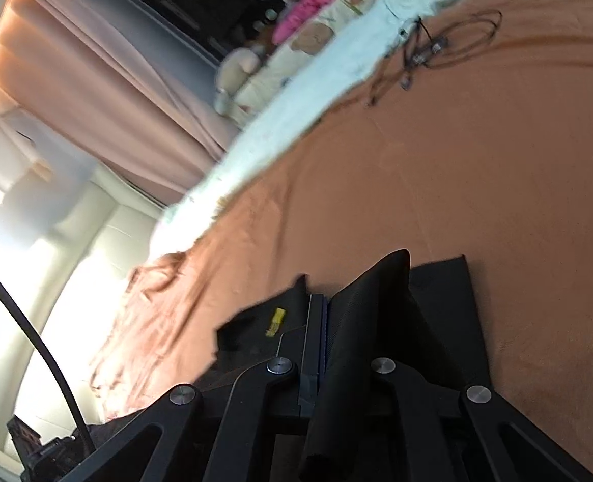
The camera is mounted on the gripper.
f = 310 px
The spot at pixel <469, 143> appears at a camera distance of 22.2cm.
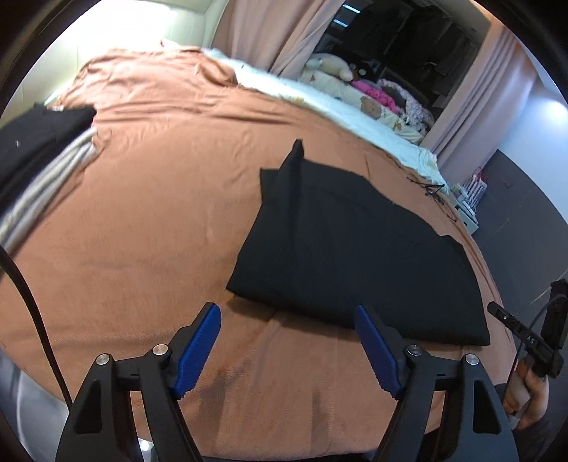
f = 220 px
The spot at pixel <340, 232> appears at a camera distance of 31.6cm.
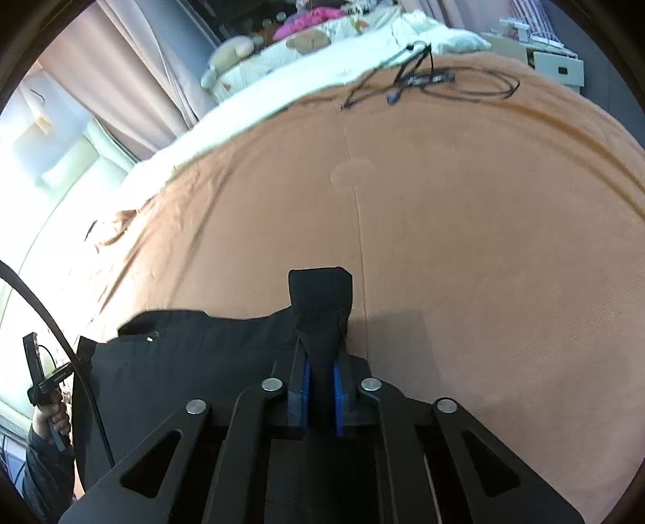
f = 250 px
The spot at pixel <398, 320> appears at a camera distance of 16.5cm.
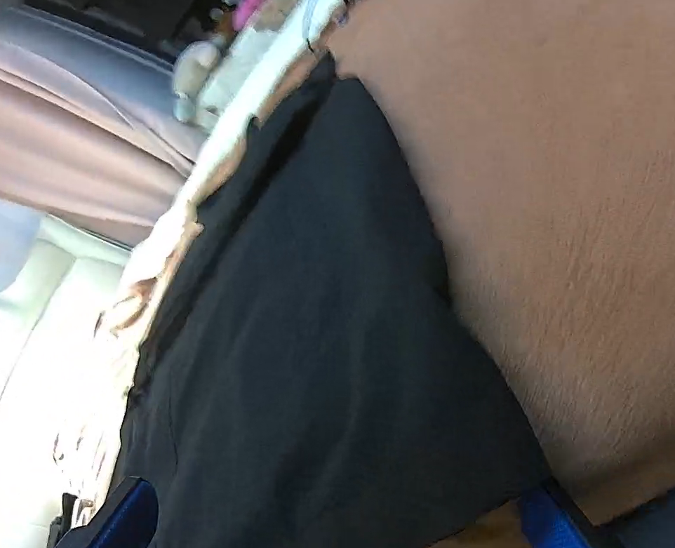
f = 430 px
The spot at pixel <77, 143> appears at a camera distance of 152.9cm.
